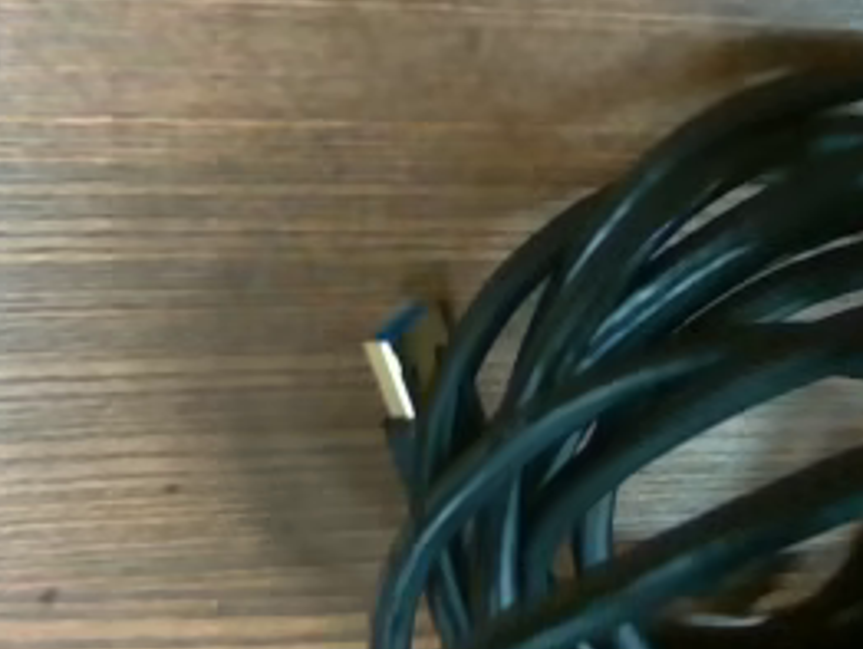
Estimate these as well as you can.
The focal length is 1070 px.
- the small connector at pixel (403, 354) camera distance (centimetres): 15
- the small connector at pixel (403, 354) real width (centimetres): 1
